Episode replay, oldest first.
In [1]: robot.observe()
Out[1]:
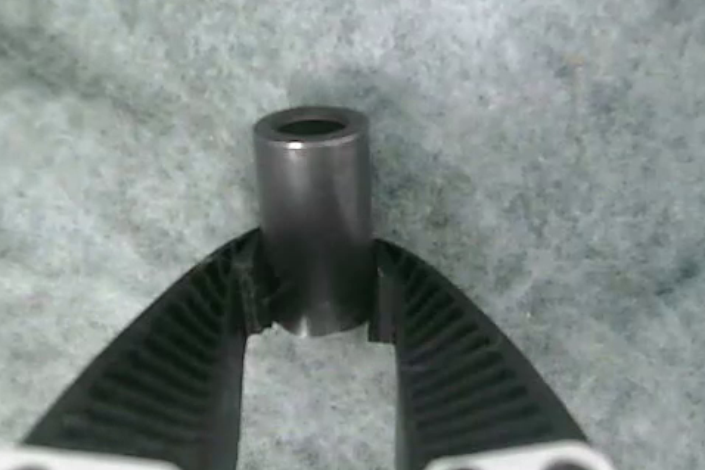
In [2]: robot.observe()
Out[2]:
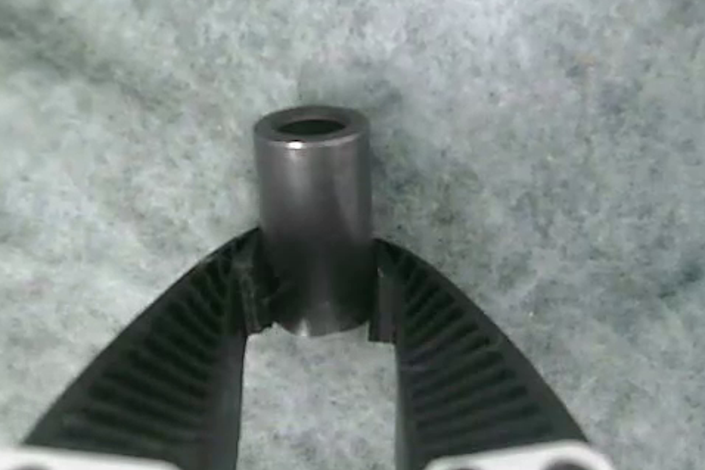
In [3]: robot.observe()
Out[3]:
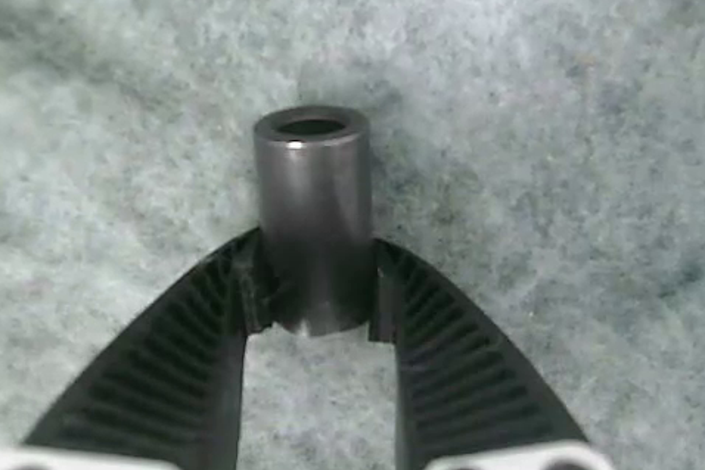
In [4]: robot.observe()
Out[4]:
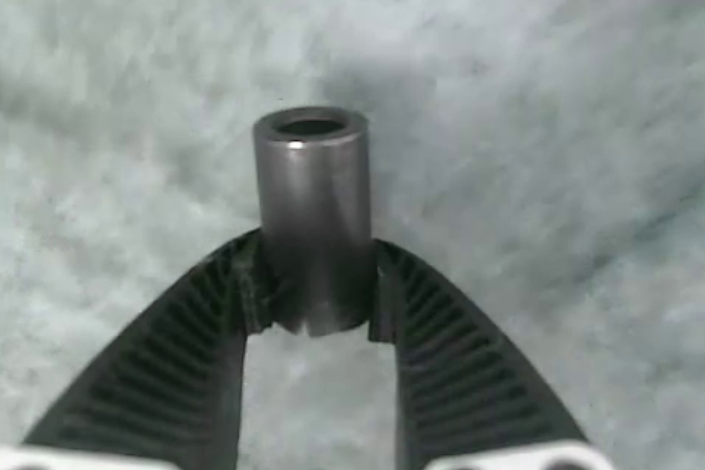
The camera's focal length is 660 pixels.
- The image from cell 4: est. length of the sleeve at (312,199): 3.8cm
